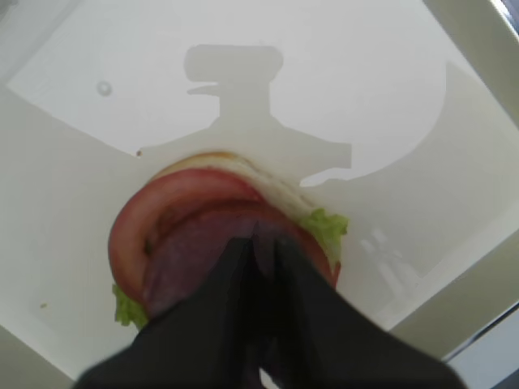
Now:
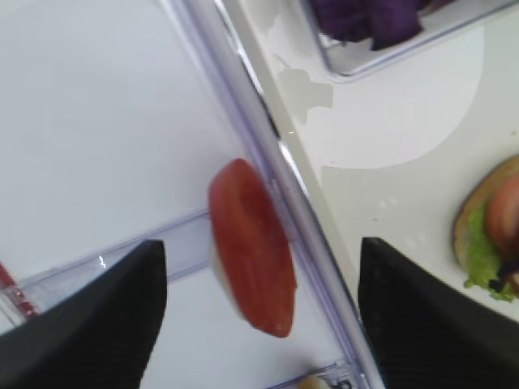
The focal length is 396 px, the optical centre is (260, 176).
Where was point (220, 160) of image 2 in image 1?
out of view
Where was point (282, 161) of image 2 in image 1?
out of view
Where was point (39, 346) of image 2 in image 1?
on the gripper
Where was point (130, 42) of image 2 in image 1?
out of view
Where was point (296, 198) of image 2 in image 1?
out of view
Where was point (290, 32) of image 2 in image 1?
out of view
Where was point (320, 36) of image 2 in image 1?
out of view
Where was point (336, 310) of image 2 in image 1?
out of view
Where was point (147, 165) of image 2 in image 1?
out of view
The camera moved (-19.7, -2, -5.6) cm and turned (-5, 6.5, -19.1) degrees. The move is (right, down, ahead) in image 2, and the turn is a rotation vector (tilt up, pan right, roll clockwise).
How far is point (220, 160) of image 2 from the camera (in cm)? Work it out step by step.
Same point in image 1: out of view, so can't triangulate
Estimated depth: about 21.4 cm
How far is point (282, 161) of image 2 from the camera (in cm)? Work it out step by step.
Same point in image 1: out of view, so can't triangulate
Estimated depth: about 20.5 cm
